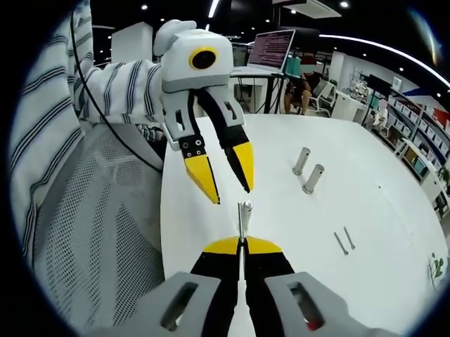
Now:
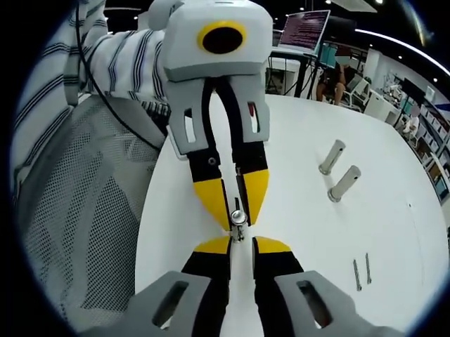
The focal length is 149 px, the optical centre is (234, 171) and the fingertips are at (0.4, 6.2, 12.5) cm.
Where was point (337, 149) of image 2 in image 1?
[304, 154]
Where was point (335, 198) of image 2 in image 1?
[309, 190]
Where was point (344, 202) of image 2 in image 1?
[316, 192]
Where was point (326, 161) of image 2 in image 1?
[297, 164]
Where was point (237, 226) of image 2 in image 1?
[247, 212]
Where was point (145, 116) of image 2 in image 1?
[144, 141]
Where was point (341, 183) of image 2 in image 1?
[311, 179]
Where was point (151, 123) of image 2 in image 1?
[150, 147]
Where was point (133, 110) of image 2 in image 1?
[135, 136]
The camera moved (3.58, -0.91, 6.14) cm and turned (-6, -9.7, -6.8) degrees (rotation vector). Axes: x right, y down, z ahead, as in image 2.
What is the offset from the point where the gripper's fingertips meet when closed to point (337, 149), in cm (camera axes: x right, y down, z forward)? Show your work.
Match in image 1: (304, 154)
Lens distortion: too large to triangulate
Depth ≈ 18.9 cm
Right of the camera ≈ 15.9 cm
Down from the camera ≈ -3.4 cm
Offset = (right, down, depth) − fingertips = (15.9, -3.4, 18.9) − (0.4, 6.2, 12.5) = (15.5, -9.6, 6.4) cm
Between the fingers? no
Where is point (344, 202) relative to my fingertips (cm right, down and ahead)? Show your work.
Match in image 1: (316, 192)
Lens distortion: too large to triangulate
Depth ≈ 19.1 cm
Right of the camera ≈ 17.8 cm
Down from the camera ≈ 5.0 cm
Offset = (right, down, depth) − fingertips = (17.8, 5.0, 19.1) − (0.4, 6.2, 12.5) = (17.4, -1.2, 6.6) cm
Between the fingers? no
